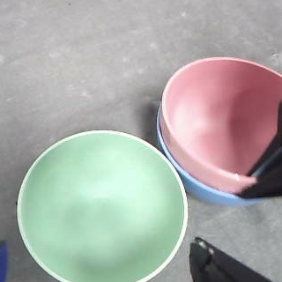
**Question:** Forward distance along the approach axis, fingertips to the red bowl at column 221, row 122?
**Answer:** 12.9 in

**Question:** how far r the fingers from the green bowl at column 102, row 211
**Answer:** 11.8 in

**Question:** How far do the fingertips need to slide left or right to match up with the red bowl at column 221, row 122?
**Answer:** 5.2 in to the right

